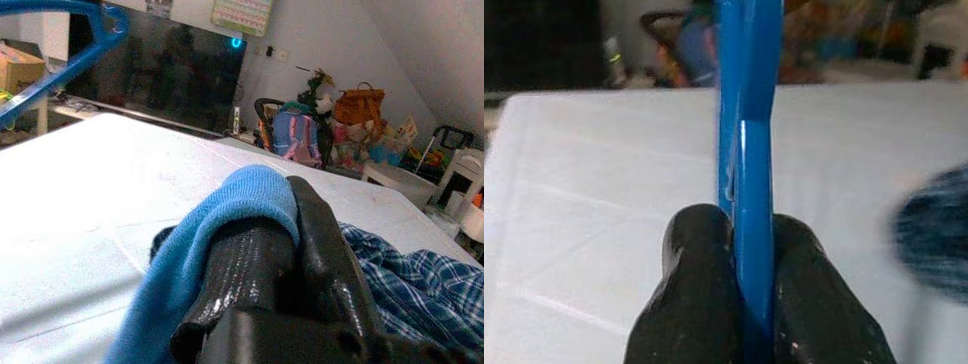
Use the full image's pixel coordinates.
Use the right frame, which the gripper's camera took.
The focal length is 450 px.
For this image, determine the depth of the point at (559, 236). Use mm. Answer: 327 mm
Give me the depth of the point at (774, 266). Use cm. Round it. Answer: 7 cm
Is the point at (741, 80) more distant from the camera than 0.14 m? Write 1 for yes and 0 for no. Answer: 0
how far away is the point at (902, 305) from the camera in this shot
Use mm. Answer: 272 mm
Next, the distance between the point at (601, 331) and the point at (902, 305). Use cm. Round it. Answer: 18 cm
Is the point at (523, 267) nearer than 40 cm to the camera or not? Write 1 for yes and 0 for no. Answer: 1
